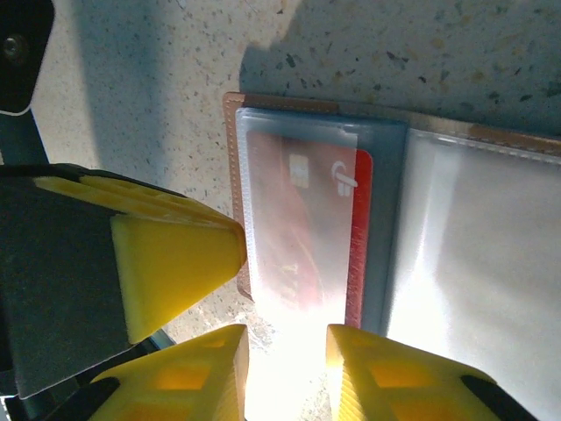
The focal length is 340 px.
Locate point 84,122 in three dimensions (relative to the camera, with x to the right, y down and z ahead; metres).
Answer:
(-0.186, -0.086, 0.321)

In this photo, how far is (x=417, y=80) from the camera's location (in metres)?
0.090

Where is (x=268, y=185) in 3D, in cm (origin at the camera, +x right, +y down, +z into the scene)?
(-0.5, -1.1, 13.0)

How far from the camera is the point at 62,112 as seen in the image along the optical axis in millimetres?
369

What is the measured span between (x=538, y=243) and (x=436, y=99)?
4.2 cm

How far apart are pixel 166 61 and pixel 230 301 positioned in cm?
14.3

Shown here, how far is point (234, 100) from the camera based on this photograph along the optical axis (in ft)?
0.486

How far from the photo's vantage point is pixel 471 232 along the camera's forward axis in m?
0.082

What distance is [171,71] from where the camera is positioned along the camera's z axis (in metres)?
0.178

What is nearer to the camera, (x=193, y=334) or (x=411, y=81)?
(x=411, y=81)

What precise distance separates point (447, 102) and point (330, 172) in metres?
0.036

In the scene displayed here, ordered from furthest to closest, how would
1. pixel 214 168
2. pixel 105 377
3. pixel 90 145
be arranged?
1. pixel 90 145
2. pixel 214 168
3. pixel 105 377

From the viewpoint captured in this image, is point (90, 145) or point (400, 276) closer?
point (400, 276)

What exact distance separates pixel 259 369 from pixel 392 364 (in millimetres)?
169

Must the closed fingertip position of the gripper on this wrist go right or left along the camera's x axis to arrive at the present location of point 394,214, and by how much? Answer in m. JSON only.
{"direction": "right", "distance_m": 0.029}

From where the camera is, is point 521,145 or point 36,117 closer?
point 521,145

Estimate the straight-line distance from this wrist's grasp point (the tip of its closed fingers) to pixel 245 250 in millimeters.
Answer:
34

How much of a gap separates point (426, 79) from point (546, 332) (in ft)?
0.218

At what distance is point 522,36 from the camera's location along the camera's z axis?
7.2cm

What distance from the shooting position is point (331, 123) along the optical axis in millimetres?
99

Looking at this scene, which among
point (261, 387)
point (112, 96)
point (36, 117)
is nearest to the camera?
point (261, 387)

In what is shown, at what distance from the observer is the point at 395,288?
0.103 m

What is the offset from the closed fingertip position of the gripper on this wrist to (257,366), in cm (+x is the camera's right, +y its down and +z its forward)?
(-1.7, 6.4, 12.8)

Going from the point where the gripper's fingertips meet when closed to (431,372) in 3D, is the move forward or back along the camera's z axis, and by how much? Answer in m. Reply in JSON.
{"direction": "back", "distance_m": 0.029}

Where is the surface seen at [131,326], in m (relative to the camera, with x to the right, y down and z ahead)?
(-0.040, 0.030, 0.091)

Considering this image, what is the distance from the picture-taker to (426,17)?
84 mm

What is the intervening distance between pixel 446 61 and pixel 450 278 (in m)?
0.055
